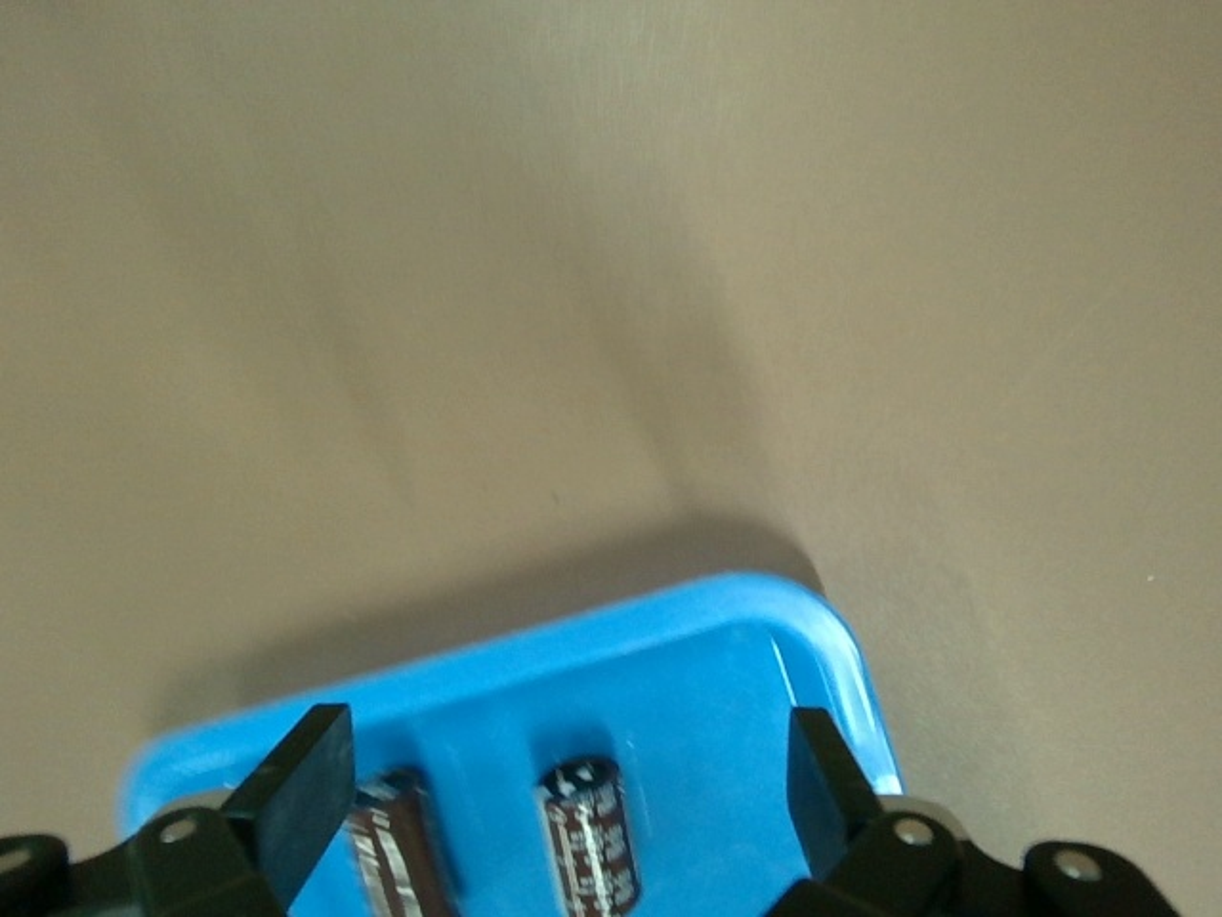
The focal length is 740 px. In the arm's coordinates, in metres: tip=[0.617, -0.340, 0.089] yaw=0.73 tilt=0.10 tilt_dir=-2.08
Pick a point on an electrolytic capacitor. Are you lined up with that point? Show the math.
Electrolytic capacitor: pixel (583, 791)
Spot straight below the gripper: (603, 644)
Offset right in the picture ≈ -0.009 m
Offset up in the picture ≈ -0.054 m
Picture right, in the arm's axes = (cos(yaw), sin(yaw)) = (cos(0.73), sin(0.73)) = (0.745, 0.667)
Picture up, in the arm's axes = (-sin(yaw), cos(yaw)) = (-0.667, 0.745)
Move = offset right * picture right + offset up * picture up = -0.009 * (0.745, 0.667) + (-0.054) * (-0.667, 0.745) = (0.029, -0.046) m
New position = tip + move = (0.617, -0.340) + (0.029, -0.046) = (0.646, -0.386) m
Distance to move = sqrt(0.029^2 + (-0.046)^2) = 0.054 m
Lined up (within 0.02 m)? 0.054 >= 0.02, so no
